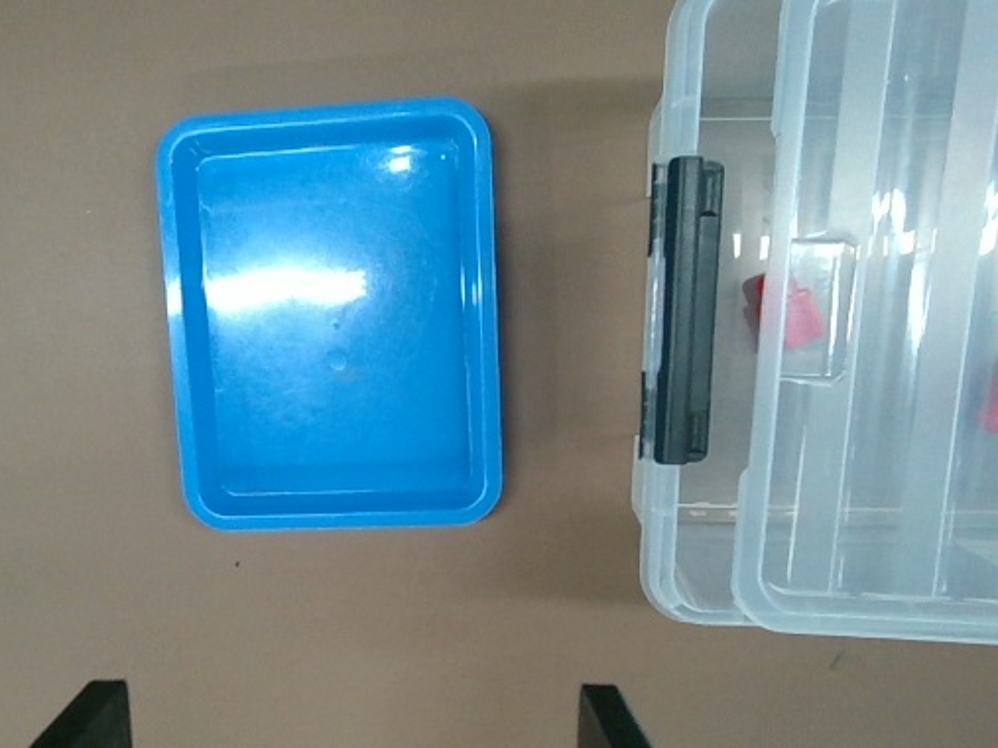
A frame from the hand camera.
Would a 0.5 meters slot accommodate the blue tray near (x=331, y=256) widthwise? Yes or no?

Yes.

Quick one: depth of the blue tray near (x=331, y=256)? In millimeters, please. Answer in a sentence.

Along the camera's viewing axis, the blue tray near (x=331, y=256) is 627 millimeters out.

